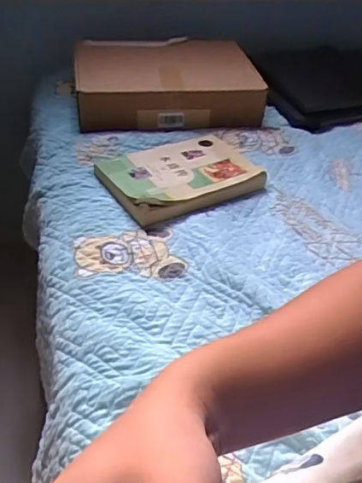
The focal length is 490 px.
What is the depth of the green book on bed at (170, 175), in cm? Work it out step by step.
Endpoints: (118, 203), (262, 168)
True size ≈ 24.9 cm
Apparent size = √((262 − 118)² + (203 − 168)²) = 148 px
Distance = focal length × true size / apparent size = 490 × 24.9 / 148 = 82.4 cm
